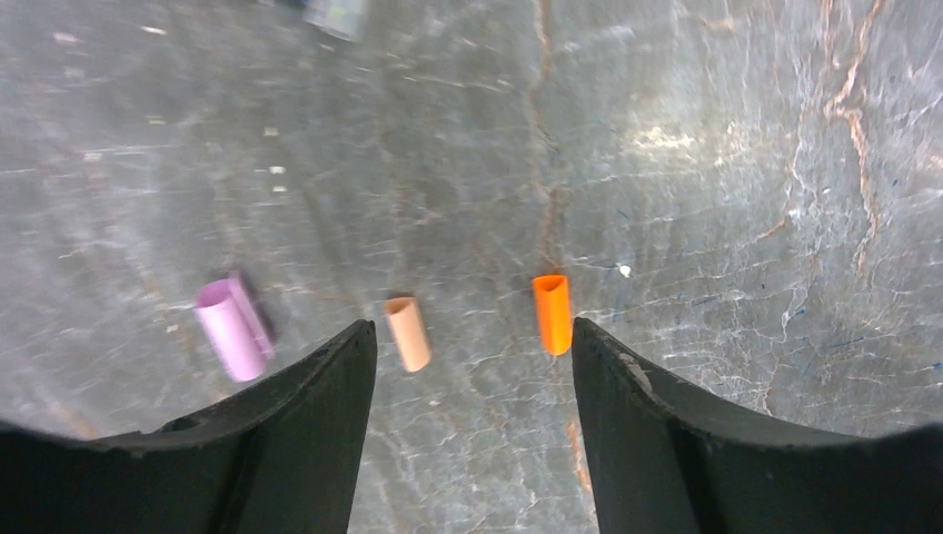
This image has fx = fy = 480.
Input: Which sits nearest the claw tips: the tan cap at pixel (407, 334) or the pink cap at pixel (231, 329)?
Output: tan cap
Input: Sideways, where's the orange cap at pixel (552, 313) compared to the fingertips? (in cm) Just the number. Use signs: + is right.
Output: 3.0
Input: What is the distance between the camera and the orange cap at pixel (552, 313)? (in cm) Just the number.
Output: 18.1
